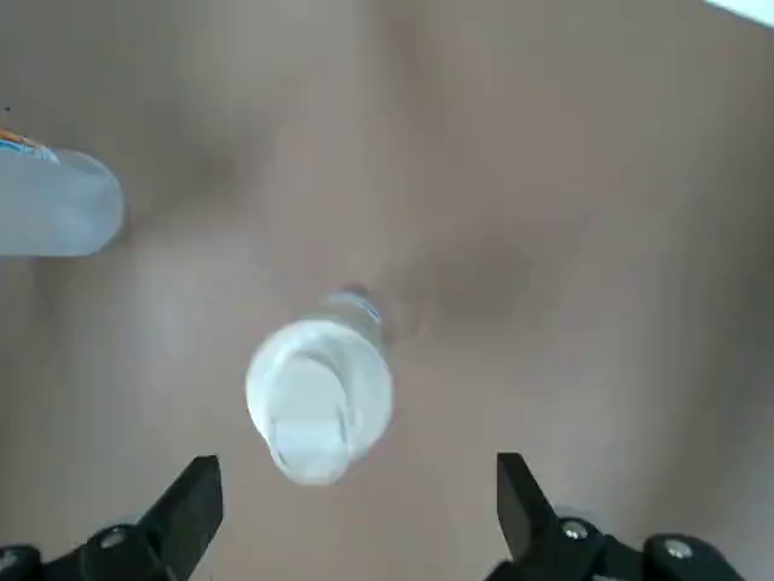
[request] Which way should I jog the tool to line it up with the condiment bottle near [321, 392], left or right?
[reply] Left
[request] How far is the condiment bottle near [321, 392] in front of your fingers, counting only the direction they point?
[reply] About 6 centimetres
